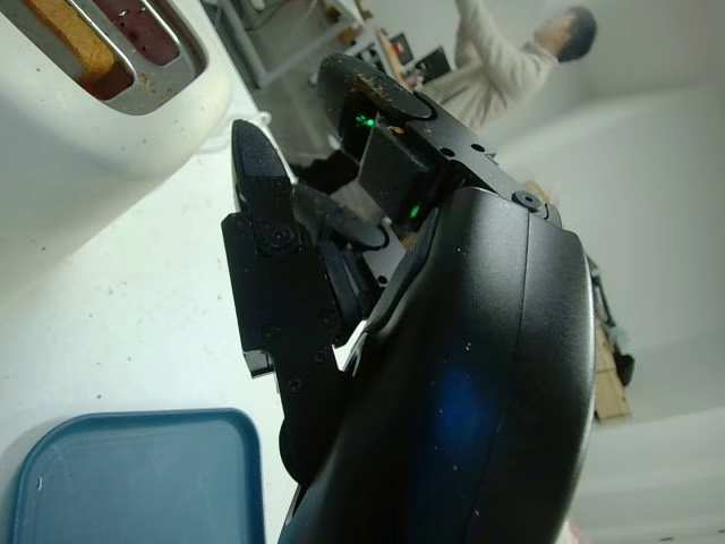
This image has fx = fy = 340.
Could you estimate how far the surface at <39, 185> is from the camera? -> ~0.10 meters
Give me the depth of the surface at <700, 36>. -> ~2.32 meters
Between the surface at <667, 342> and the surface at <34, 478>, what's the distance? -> ~3.76 meters
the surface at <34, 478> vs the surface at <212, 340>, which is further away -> The surface at <212, 340>
